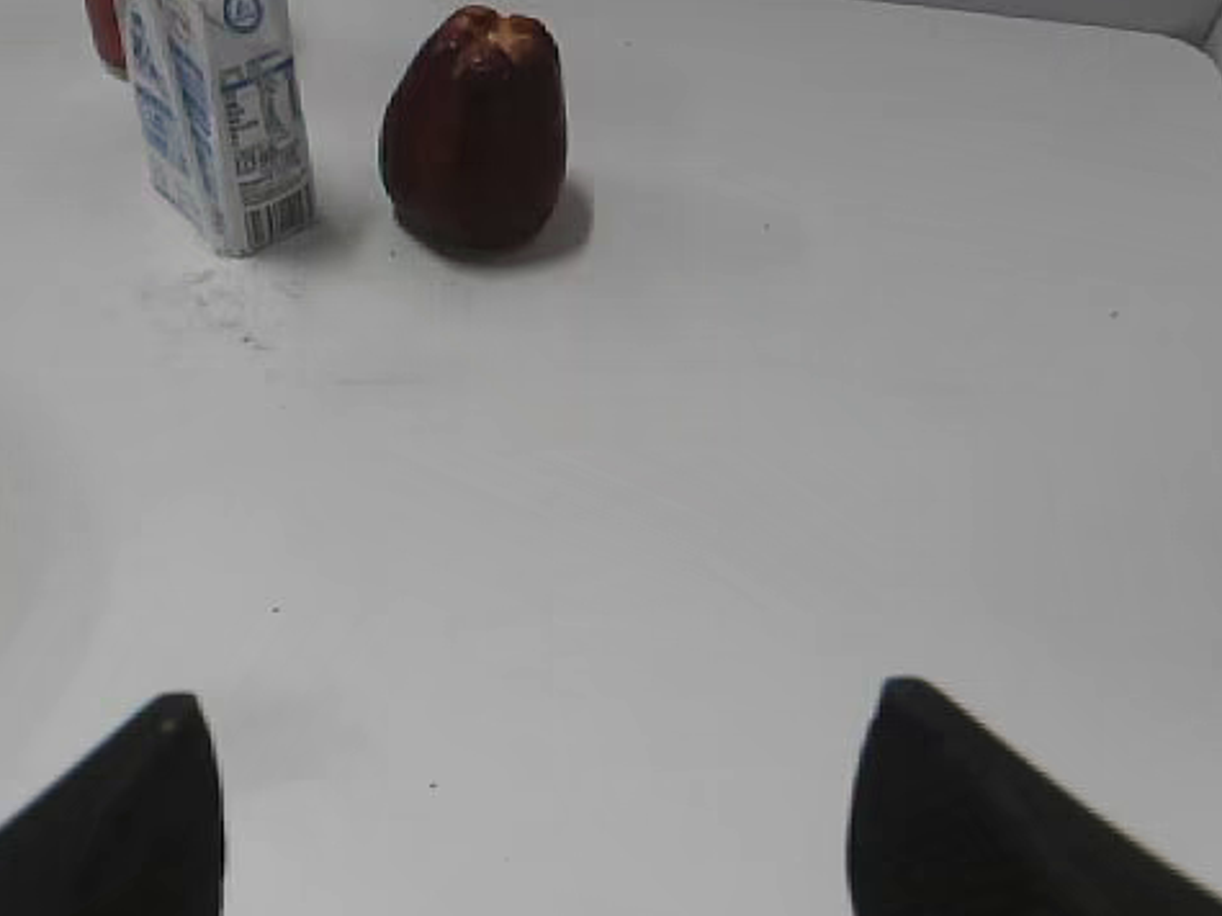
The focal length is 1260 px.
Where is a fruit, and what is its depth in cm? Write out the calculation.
Position in the image: (472, 129)
Edges: (473, 6), (473, 258)
Size in the image = 258 - 6 = 252 px
True size ≈ 9.3 cm
Distance = focal length * true size / size in the image = 1260 * 9.3 / 252 = 46.5 cm
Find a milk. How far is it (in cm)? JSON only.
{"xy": [222, 99], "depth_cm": 45.0}
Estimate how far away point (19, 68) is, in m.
0.593
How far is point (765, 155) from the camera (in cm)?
55.0
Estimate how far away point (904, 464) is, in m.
0.436
